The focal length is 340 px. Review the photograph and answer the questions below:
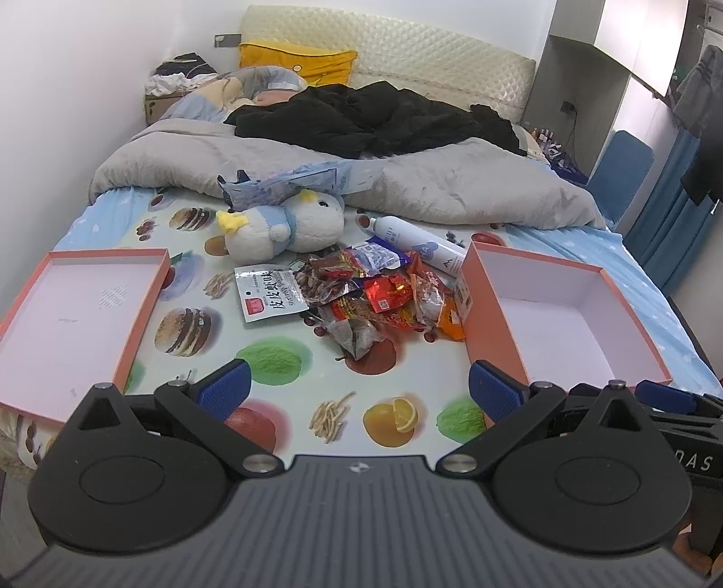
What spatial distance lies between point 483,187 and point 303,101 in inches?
20.77

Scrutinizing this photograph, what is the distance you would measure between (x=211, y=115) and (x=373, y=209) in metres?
0.820

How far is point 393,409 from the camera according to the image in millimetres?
421

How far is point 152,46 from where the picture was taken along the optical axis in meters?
1.225

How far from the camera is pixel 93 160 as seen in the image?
104.6cm

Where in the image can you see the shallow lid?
[27,298]

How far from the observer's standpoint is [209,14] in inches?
55.00

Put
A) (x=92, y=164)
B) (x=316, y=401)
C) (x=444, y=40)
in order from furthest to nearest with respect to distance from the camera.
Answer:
(x=444, y=40)
(x=92, y=164)
(x=316, y=401)

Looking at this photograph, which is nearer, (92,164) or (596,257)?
(596,257)

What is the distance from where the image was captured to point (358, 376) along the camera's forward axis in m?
0.454

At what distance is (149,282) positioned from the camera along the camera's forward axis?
493 mm

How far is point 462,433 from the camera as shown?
0.406 metres

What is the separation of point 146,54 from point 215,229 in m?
1.478

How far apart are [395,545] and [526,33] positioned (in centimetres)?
243.5

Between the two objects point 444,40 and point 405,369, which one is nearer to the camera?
point 405,369

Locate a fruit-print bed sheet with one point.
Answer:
(280, 362)

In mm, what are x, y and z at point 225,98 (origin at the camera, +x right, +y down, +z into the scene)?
(-562, -758, 1176)

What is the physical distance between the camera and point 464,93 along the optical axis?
1.765 metres

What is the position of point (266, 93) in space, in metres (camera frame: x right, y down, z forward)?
(-0.397, -0.793, 1.233)
